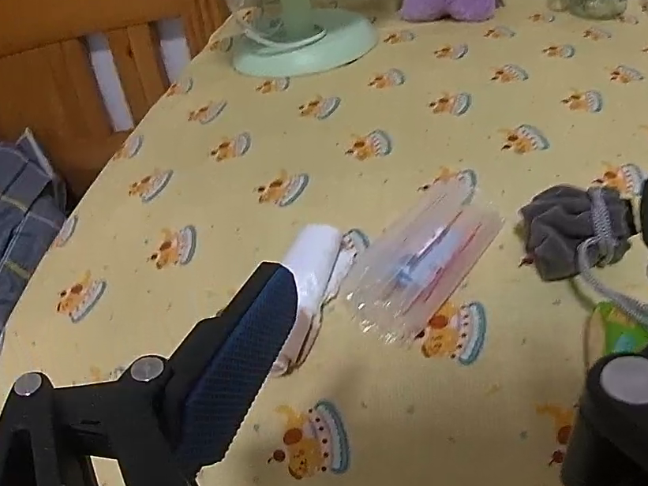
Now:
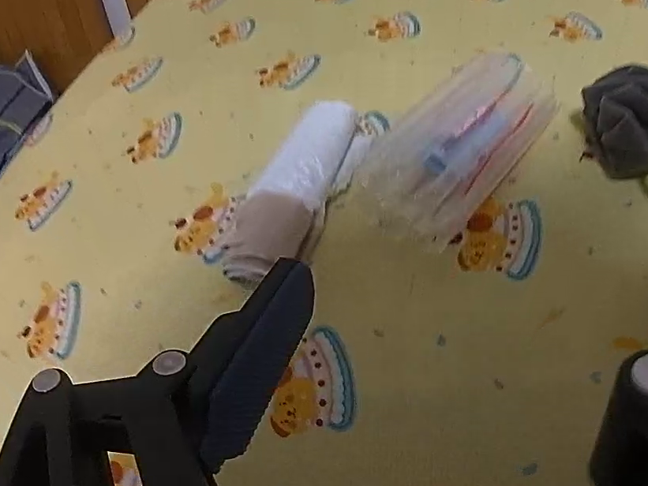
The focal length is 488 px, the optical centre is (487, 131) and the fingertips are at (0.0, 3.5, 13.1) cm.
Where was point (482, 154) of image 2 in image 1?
[439, 268]
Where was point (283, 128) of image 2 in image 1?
[282, 245]
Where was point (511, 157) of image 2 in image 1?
[462, 268]
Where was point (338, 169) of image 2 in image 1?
[328, 280]
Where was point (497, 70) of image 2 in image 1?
[451, 195]
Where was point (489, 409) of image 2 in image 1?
[445, 457]
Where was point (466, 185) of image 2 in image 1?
[426, 294]
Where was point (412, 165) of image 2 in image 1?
[385, 279]
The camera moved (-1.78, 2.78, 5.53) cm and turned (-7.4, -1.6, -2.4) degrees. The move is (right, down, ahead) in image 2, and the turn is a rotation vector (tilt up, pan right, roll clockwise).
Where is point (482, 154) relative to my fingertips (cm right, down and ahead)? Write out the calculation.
In image 1: (439, 268)
Lens distortion: too large to triangulate
Depth by eye ~ 19.2 cm
Right of the camera = (x - centre x) * depth / focal length = (482 - 487) * 19.2 / 488 = -0.2 cm
Down from the camera = (y - centre y) * depth / focal length = (154 - 131) * 19.2 / 488 = 0.9 cm
From the fingertips = (right, down, depth) - fingertips = (-0.2, 0.9, 19.2) - (0.0, 3.5, 13.1) = (-0.2, -2.6, 6.1) cm
Would closing now pinch that exact spot? no
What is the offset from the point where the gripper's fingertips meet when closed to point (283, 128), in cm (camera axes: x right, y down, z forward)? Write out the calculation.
In image 1: (282, 245)
Lens distortion: too large to triangulate
Depth by eye ~ 22.4 cm
Right of the camera ~ -9.9 cm
Down from the camera ~ -0.1 cm
From the fingertips = (right, down, depth) - fingertips = (-9.9, -0.1, 22.4) - (0.0, 3.5, 13.1) = (-9.9, -3.6, 9.3) cm
Would closing now pinch that exact spot? no
